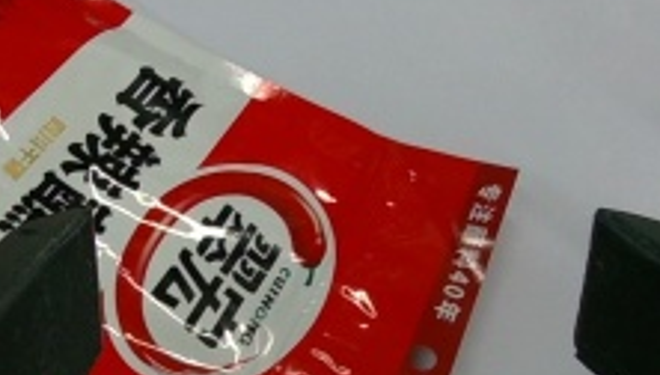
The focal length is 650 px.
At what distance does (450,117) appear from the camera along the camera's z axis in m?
0.263

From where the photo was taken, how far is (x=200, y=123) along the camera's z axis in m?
0.230

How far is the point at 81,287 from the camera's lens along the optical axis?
3.63 inches

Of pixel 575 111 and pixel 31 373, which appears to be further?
pixel 575 111

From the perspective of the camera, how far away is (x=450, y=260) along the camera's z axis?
21.2 cm

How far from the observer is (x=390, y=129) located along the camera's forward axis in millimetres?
252

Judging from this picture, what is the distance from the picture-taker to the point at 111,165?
21.0 centimetres

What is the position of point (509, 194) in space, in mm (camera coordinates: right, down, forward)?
(60, 3, 223)

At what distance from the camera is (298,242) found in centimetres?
21.1

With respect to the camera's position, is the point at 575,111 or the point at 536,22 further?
the point at 536,22

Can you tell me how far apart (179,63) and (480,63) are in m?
0.128

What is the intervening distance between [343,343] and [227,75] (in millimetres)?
114

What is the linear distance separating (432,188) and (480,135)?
0.146ft

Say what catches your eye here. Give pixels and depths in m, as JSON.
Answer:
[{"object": "pouch", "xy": [147, 278], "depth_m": 0.192}]

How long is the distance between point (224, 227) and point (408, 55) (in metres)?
0.119

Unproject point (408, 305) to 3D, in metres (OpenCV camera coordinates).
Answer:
(0.024, 0.036, 0.201)

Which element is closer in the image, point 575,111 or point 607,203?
point 607,203

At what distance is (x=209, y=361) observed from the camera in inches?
7.12
